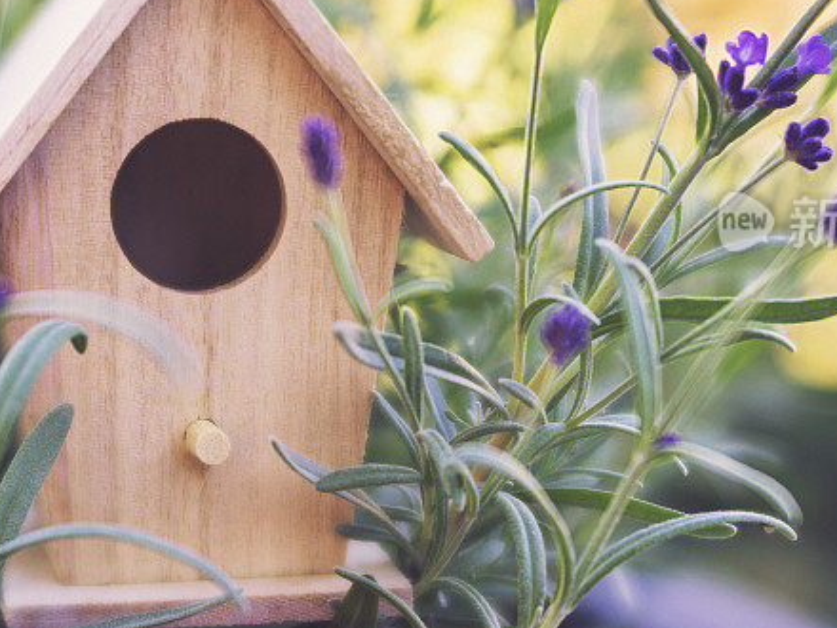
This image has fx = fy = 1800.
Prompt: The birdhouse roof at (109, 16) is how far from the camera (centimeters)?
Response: 24.2

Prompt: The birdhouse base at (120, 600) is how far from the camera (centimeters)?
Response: 24.9

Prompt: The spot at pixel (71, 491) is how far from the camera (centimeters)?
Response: 25.5

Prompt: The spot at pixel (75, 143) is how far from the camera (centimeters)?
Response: 25.1

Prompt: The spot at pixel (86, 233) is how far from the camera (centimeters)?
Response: 25.3

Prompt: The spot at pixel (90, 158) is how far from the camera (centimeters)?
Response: 25.2

